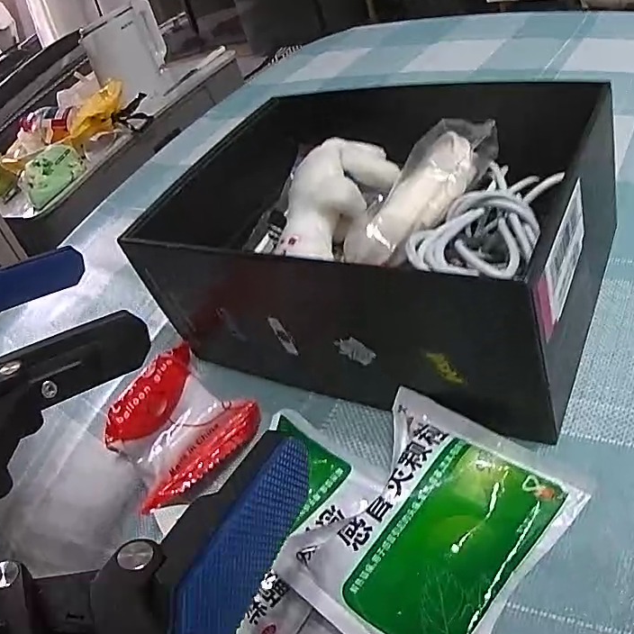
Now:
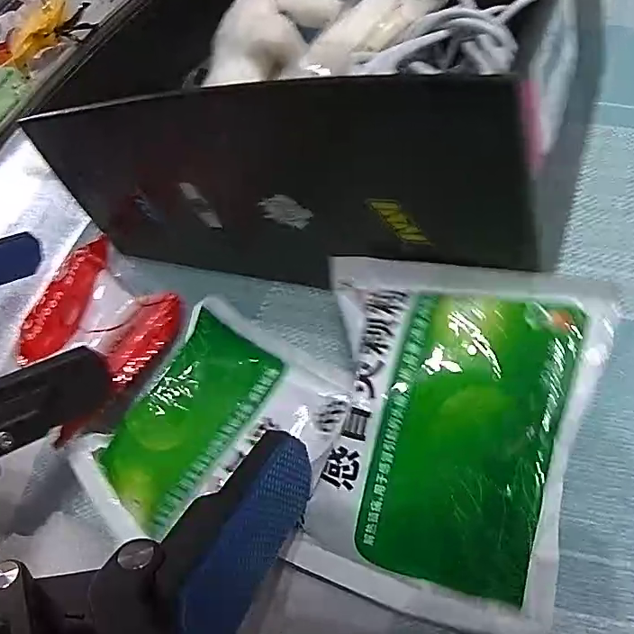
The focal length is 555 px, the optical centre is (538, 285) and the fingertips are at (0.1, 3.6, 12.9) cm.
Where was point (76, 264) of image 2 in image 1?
[163, 366]
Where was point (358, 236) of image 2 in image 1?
[412, 374]
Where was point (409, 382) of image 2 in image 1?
[427, 494]
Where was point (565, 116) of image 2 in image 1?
[574, 286]
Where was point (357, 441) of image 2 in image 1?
[374, 520]
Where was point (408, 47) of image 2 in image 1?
[452, 227]
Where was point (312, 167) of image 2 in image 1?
[376, 323]
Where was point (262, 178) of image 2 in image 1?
[334, 323]
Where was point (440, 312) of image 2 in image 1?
[465, 456]
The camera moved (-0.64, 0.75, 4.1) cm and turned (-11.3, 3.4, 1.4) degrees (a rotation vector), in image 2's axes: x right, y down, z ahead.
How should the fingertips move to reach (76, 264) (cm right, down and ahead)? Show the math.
Same point in image 1: (163, 366)
Lens distortion: too large to triangulate
Depth ≈ 14.2 cm
Right of the camera ≈ -16.0 cm
Down from the camera ≈ -0.7 cm
Offset = (right, down, depth) - fingertips = (-16.0, -0.7, 14.2) - (0.1, 3.6, 12.9) = (-16.1, -4.3, 1.3) cm
Between the fingers? no
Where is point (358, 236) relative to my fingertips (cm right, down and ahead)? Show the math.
Same point in image 1: (412, 374)
Lens distortion: too large to triangulate
Depth ≈ 12.9 cm
Right of the camera = (x - centre x) · depth / focal length = (358 - 538) · 12.9 / 555 = -4.2 cm
Down from the camera = (y - centre y) · depth / focal length = (236 - 285) · 12.9 / 555 = -1.1 cm
Offset = (right, down, depth) - fingertips = (-4.2, -1.1, 12.9) - (0.1, 3.6, 12.9) = (-4.3, -4.7, 0.0) cm
Between the fingers? no
